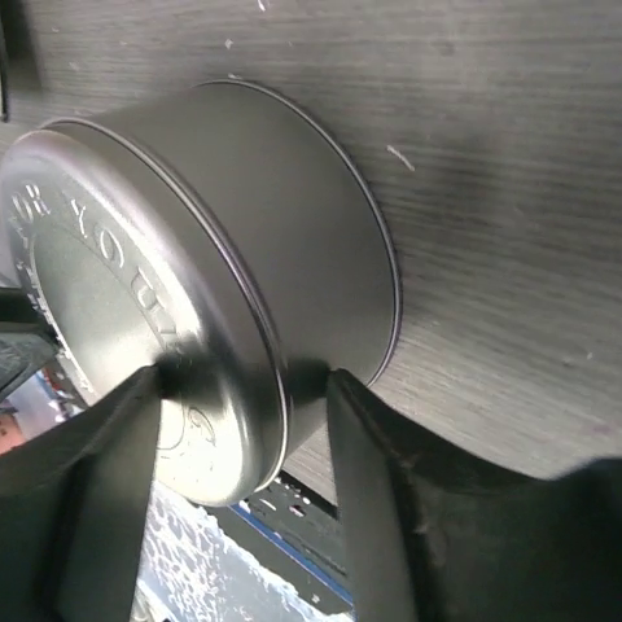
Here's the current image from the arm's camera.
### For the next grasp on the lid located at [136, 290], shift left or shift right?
Left.

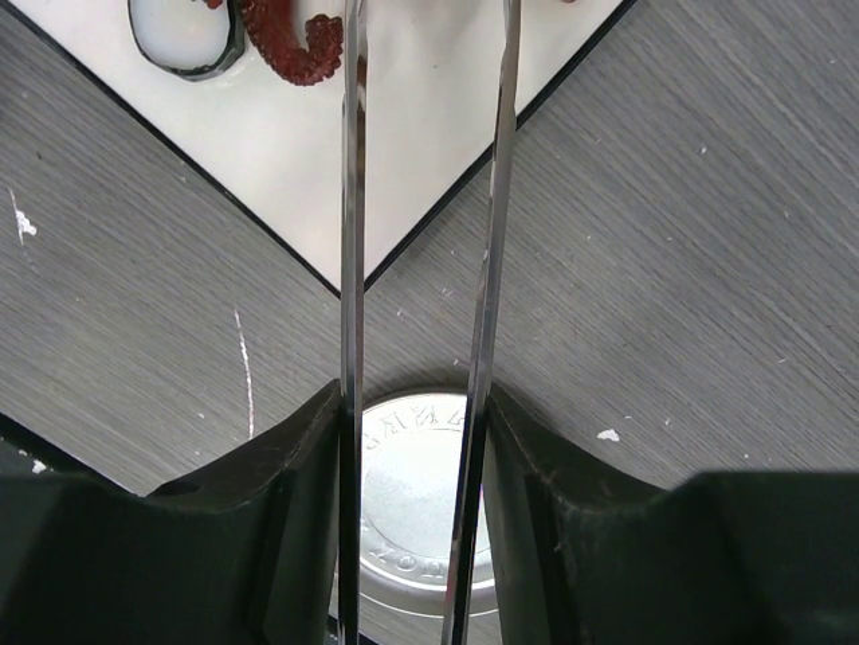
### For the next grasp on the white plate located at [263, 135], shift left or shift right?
Left.

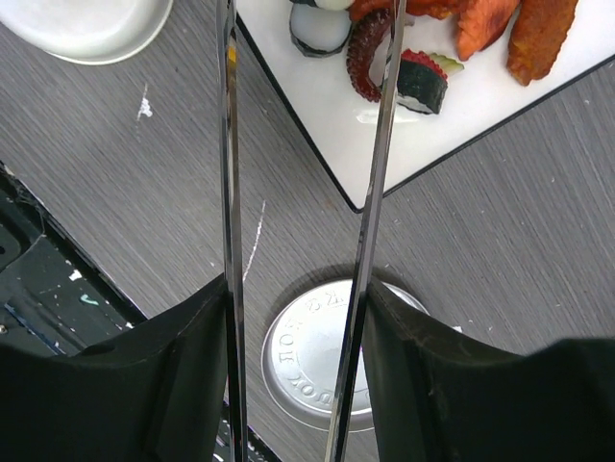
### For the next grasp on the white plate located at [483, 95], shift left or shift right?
Right.

